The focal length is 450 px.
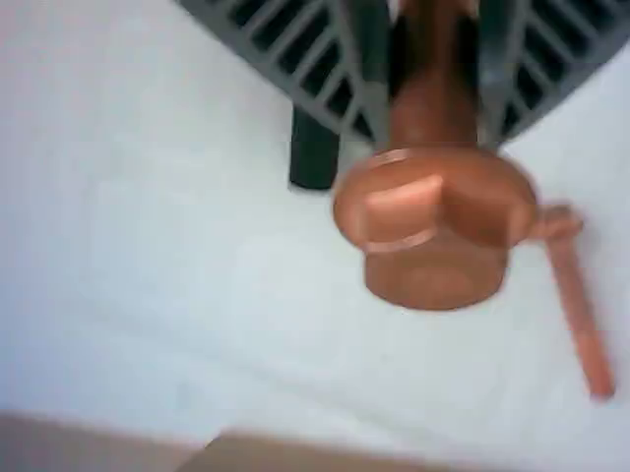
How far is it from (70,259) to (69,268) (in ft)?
0.034

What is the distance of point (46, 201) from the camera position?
464 millimetres

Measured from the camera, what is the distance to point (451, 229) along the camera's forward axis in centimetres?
18.3

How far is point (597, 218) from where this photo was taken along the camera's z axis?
461mm

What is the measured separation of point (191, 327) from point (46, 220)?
185mm

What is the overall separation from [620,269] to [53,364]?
0.589 meters

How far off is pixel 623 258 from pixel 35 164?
611 millimetres

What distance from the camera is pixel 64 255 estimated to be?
468 millimetres

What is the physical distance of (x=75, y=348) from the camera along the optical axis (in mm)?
467

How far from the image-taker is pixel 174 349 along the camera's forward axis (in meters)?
0.475

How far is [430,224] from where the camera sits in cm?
18.3

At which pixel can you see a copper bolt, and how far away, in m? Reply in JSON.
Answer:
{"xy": [433, 225], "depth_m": 0.183}

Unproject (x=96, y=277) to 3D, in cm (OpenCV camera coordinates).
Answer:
(-21.7, 5.0, 47.1)

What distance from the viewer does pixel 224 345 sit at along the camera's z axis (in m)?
0.477

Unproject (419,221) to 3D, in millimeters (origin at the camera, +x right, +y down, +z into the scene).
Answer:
(48, -4, 185)
